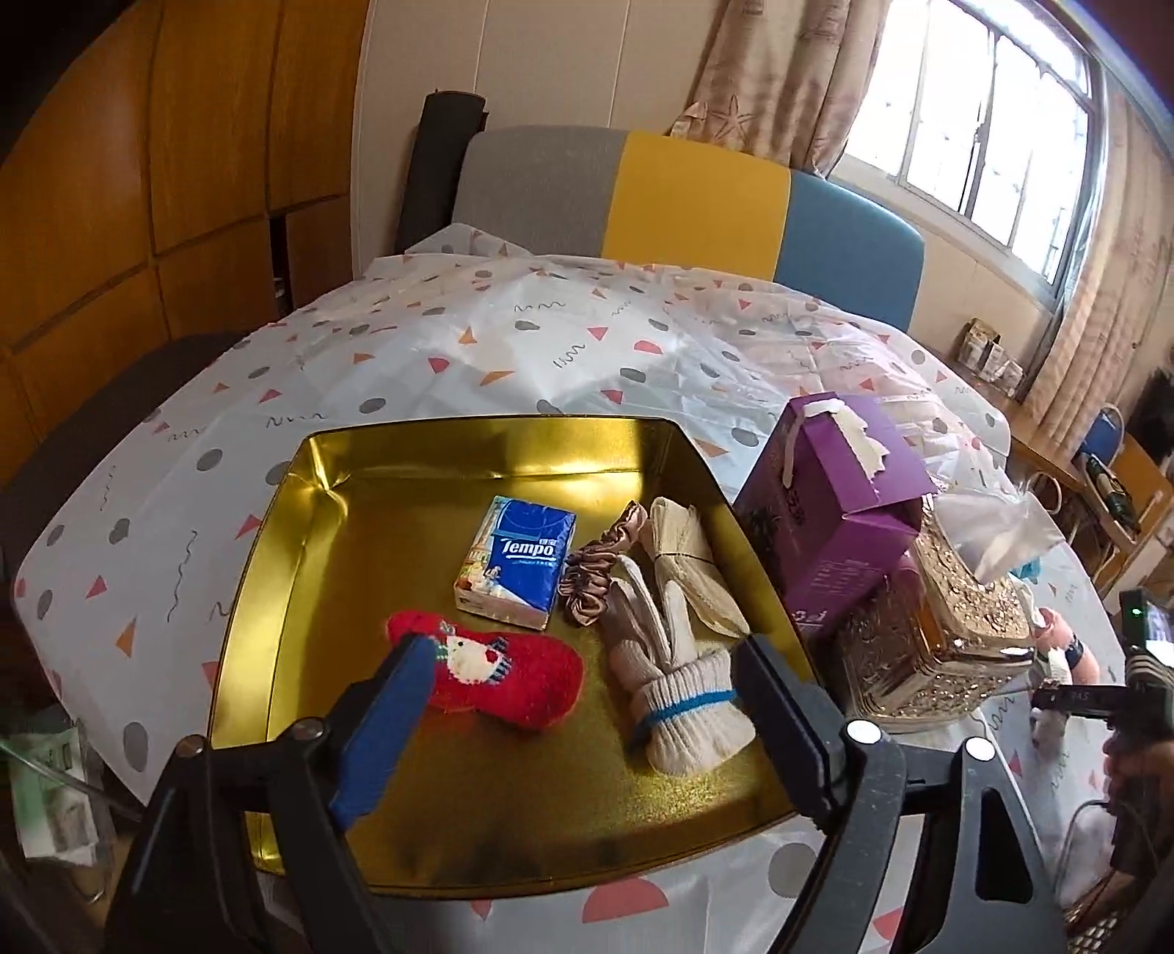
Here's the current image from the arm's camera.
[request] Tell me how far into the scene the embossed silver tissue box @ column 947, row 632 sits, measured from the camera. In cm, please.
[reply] about 16.6 cm
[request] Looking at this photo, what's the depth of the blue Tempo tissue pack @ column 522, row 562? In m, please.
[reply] about 0.245 m
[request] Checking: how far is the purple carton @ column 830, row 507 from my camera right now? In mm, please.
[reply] about 194 mm
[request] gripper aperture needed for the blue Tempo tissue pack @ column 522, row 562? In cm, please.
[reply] about 5.4 cm
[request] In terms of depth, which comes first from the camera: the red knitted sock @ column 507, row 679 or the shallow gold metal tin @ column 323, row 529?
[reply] the red knitted sock
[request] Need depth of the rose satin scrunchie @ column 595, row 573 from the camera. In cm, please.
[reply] about 24.3 cm
